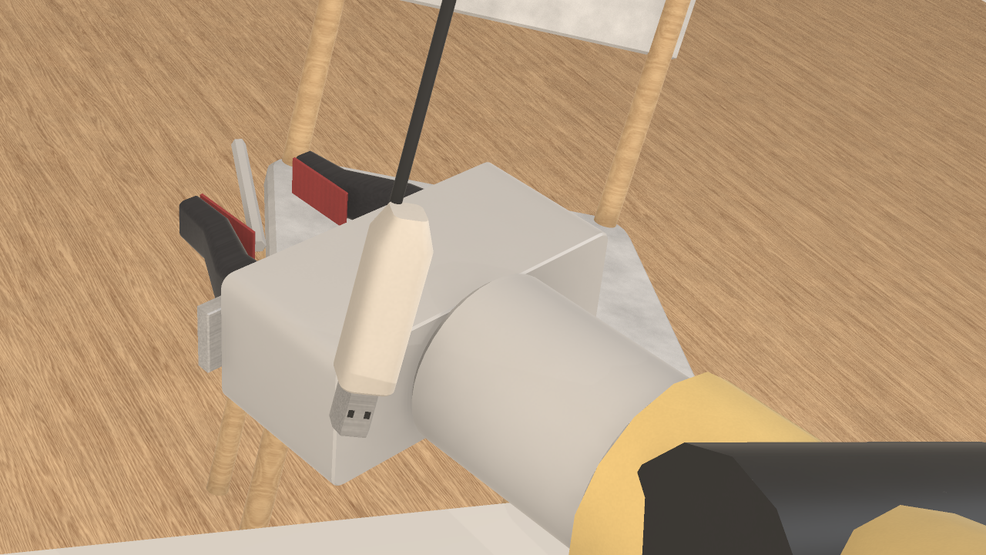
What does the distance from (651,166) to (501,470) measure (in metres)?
3.118

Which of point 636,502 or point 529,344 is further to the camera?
point 529,344

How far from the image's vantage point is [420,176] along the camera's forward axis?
3157 millimetres

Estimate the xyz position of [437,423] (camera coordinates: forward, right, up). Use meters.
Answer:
(0.492, -0.017, -0.044)

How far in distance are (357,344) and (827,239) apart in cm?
321.0

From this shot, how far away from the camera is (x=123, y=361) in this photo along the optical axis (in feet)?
7.467

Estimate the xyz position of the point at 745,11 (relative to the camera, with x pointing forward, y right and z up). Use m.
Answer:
(5.019, 0.775, 0.815)

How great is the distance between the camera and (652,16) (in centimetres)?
185.0

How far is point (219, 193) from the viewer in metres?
2.846

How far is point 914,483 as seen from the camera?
415 millimetres

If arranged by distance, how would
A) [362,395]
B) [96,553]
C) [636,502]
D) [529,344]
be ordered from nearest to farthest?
[362,395], [636,502], [529,344], [96,553]

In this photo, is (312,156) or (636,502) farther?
(312,156)

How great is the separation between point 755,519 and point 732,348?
2480 millimetres

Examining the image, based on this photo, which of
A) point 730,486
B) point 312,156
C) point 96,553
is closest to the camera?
point 730,486

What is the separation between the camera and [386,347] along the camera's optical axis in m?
0.328

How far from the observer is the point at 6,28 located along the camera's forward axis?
3265mm

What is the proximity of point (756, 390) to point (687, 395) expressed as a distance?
2.312 meters

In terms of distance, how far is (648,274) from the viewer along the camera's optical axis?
3035 millimetres

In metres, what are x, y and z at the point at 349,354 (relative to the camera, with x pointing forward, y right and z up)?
(0.329, -0.029, -0.015)

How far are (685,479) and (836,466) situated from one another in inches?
1.51

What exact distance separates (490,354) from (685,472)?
0.270ft

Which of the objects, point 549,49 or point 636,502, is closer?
point 636,502

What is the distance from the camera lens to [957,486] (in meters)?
0.420
